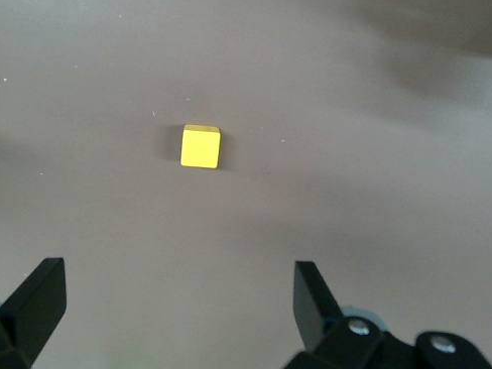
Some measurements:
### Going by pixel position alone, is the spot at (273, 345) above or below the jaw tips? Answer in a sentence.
The spot at (273, 345) appears below the jaw tips in the shot.

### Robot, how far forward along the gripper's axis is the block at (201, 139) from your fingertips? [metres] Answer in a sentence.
The axial distance from the jaws to the block at (201, 139) is 0.362 m.

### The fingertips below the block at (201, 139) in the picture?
Yes.

